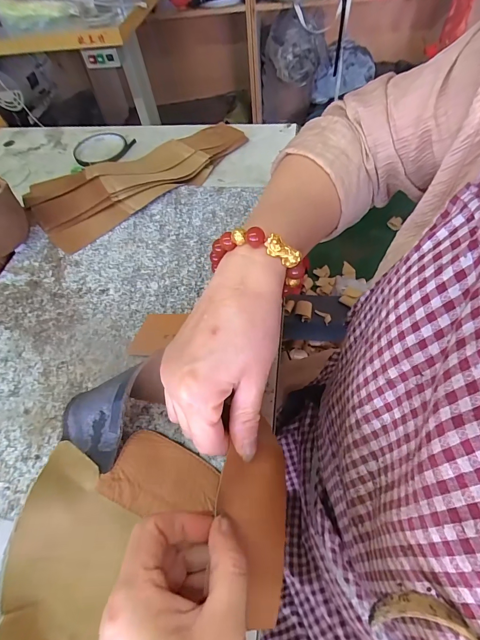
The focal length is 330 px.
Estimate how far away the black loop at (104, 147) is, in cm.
54.3
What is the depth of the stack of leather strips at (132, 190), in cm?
48.1
